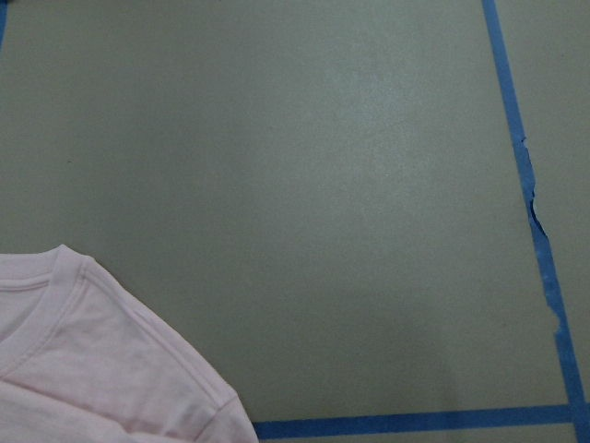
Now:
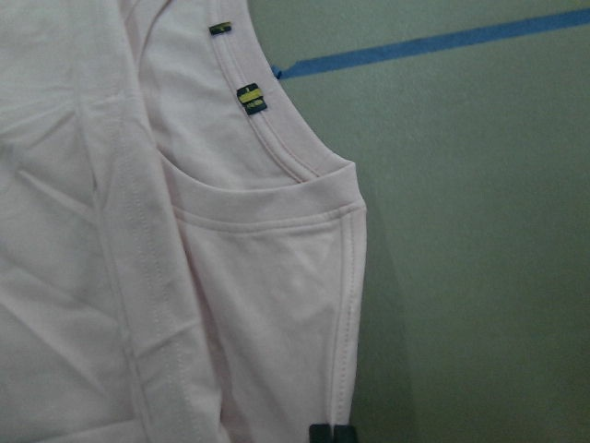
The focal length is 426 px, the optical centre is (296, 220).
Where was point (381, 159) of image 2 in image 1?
out of view
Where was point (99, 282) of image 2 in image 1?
out of view
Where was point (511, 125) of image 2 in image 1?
out of view
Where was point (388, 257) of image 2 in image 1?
out of view
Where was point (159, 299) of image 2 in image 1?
out of view
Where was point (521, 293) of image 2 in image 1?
out of view
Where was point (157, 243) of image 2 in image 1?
out of view
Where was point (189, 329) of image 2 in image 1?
out of view
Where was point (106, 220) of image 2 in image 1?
out of view
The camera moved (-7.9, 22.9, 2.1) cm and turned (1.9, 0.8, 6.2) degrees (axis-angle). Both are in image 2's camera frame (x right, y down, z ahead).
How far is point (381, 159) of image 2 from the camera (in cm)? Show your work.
Same point in image 1: out of view, so can't triangulate
Estimated depth: about 20.9 cm
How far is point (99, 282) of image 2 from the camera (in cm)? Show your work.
Same point in image 1: out of view, so can't triangulate
Estimated depth: about 19.9 cm
